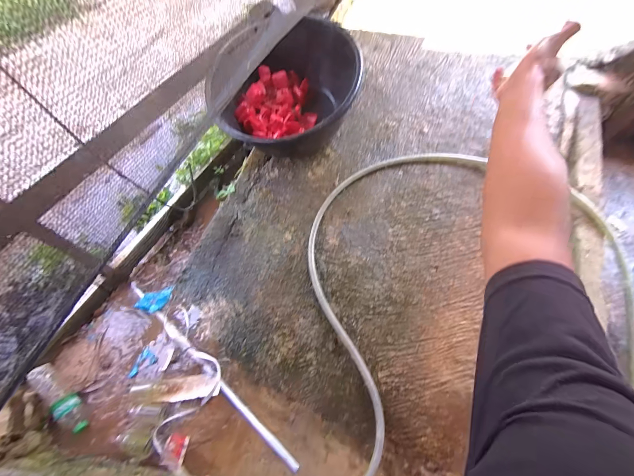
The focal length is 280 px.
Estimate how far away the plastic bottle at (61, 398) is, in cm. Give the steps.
Opposite edges: (37, 367), (82, 430)
True size ≈ 22.3 cm
Size in pixels = √((82 − 37)² + (430 − 367)²) = 77 px
Depth = focal length × true size ÷ size in pixels = 280 × 22.3 ÷ 77 = 81.1 cm
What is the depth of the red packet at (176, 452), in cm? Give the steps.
Opposite edges: (179, 433), (169, 467)
True size ≈ 10.1 cm
Size in pixels = √((179 − 169)² + (467 − 433)²) = 35 px
Depth = focal length × true size ÷ size in pixels = 280 × 10.1 ÷ 35 = 80.8 cm
